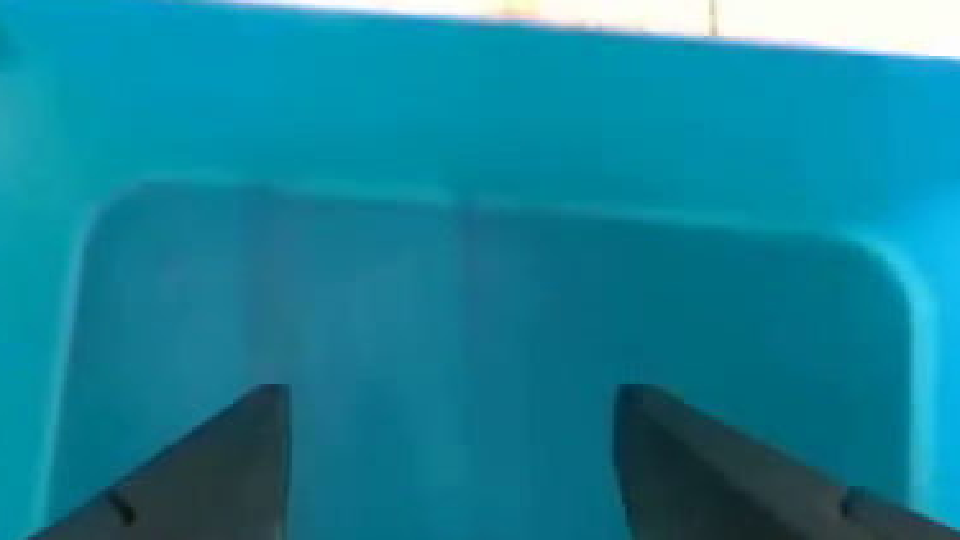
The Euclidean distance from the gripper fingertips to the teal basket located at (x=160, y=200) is 93 mm.
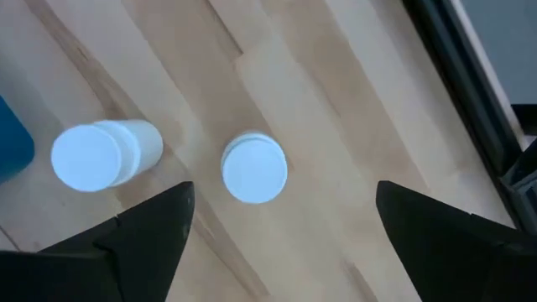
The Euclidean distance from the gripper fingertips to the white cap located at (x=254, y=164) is 43 mm.
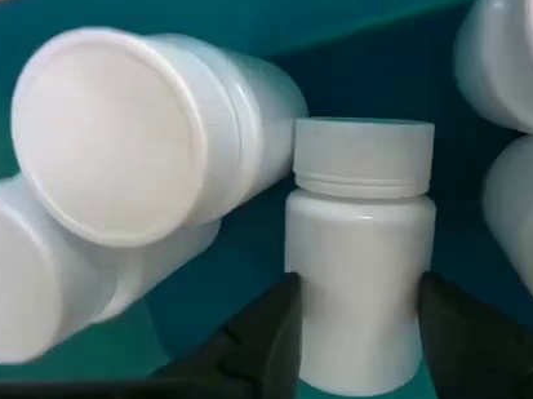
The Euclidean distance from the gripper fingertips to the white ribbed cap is 37 mm.
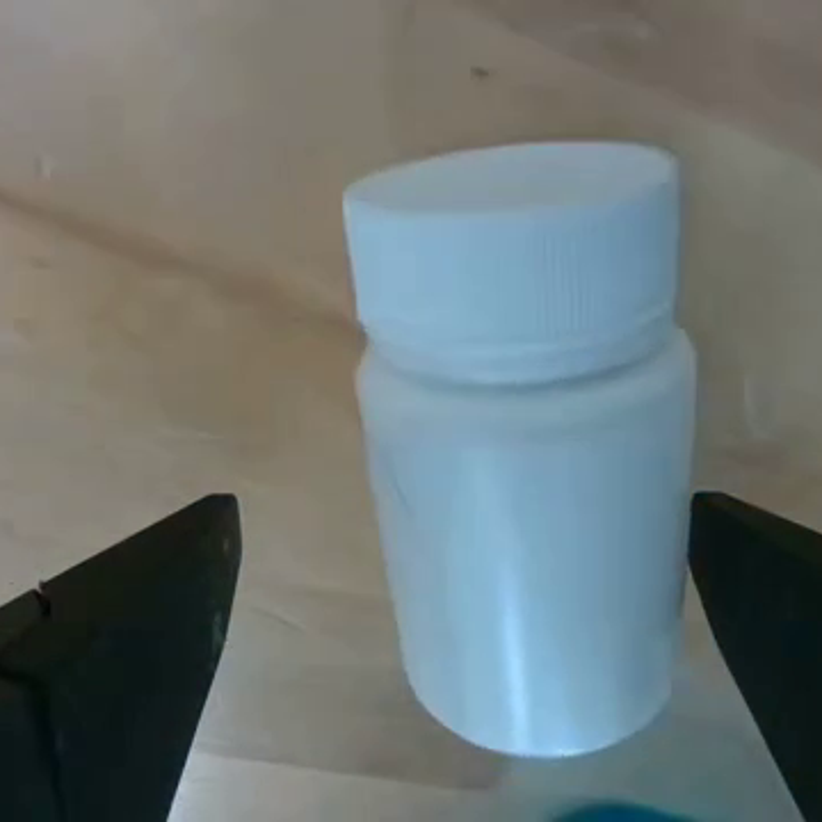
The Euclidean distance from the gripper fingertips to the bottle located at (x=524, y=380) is 39 mm.
